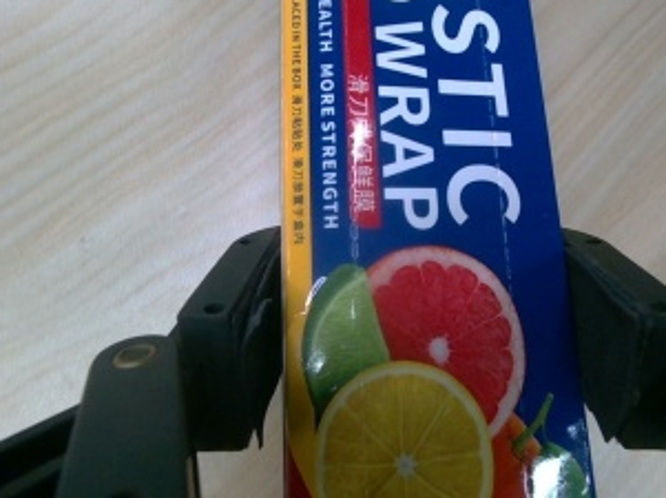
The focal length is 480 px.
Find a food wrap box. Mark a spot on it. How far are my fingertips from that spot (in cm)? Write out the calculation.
Where the fingertips would meet: at (410, 264), depth ≈ 11.4 cm
Food wrap box: at (436, 408), depth ≈ 7.2 cm
Forward = object depth - fingertip depth = 7.2 - 11.4 = -4.2 cm
Right of the fingertips ≈ 0.0 cm
Down from the fingertips ≈ 1.9 cm
Distance = √(forward² + right² + down²) = √((-4.2)² + 0.0² + 1.9²) = 4.6 cm
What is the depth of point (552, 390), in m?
0.08
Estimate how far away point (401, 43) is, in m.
0.09
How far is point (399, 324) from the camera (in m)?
0.07
